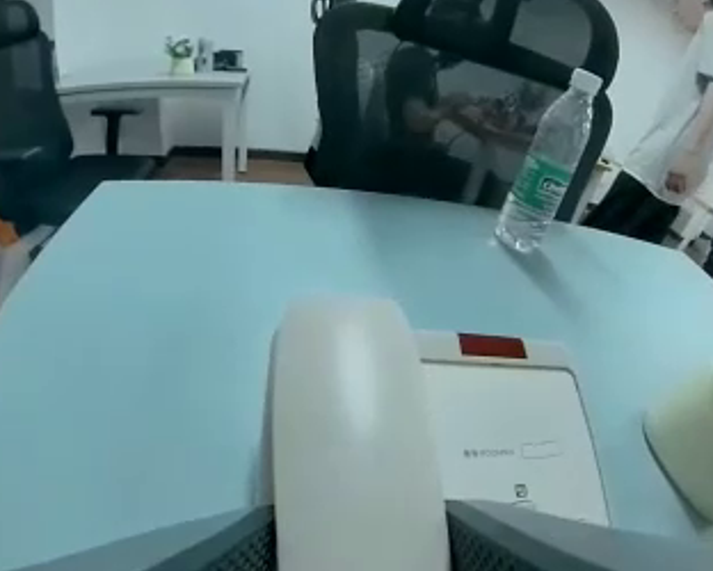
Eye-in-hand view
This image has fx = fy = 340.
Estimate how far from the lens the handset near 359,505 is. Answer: 7.8 centimetres
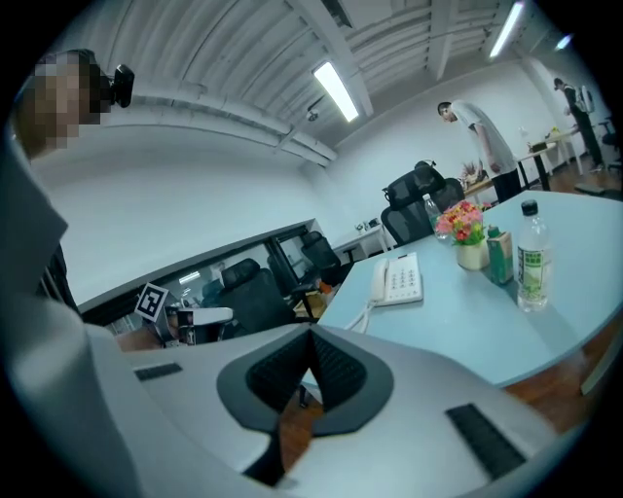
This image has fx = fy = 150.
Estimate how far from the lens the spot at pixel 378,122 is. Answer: 213.8 centimetres
